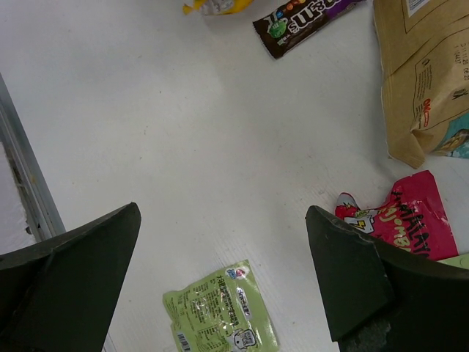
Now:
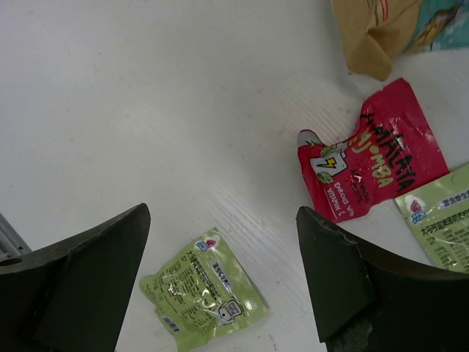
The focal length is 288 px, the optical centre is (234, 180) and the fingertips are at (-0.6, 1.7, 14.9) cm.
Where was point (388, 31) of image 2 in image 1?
[425, 134]
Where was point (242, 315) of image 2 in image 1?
[254, 346]
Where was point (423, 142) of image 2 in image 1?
[439, 225]
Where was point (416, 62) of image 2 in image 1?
[440, 162]
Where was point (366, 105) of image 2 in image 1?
[396, 185]
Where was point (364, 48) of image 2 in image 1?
[406, 141]
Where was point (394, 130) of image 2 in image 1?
[416, 210]
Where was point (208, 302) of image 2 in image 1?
[226, 326]
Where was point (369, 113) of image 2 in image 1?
[398, 192]
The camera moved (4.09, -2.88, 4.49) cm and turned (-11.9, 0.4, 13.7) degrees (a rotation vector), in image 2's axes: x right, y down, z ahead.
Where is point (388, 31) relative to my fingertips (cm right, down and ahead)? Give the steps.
Same point in image 1: (425, 134)
Lens distortion: small, but the shift is too small to rely on once the turn is undone
Depth by eye ≈ 15.1 cm
Right of the camera ≈ 8.2 cm
Down from the camera ≈ -7.9 cm
Offset = (right, down, depth) - fingertips = (8.2, -7.9, 15.1) - (-0.6, 1.7, 14.9) = (8.8, -9.6, 0.2) cm
Would closing now pinch that exact spot? no
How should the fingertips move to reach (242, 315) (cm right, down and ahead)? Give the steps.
Same point in image 1: (254, 346)
Lens distortion: small
Corrected for the turn = (254, 346) rotated by (11.9, -0.4, -13.7) degrees = (279, 266)
Shift in y = 266 - 315 = -49 px
Pixels from centre = 266 - 180 = 86 px
Depth = (focal length * move down - pixels from centre * move ahead) / shift = (288 * (-2.88) - 86 * 4.49) / (-49) = (-829.44 - 386.14) / (-49) = -1215.58 / (-49) = 24.8 cm
Right of the camera ≈ 0.6 cm
Down from the camera ≈ 11.8 cm
Offset = (right, down, depth) - fingertips = (0.6, 11.8, 24.8) - (-0.6, 1.7, 14.9) = (1.2, 10.1, 9.9) cm
Would closing now pinch that exact spot? no
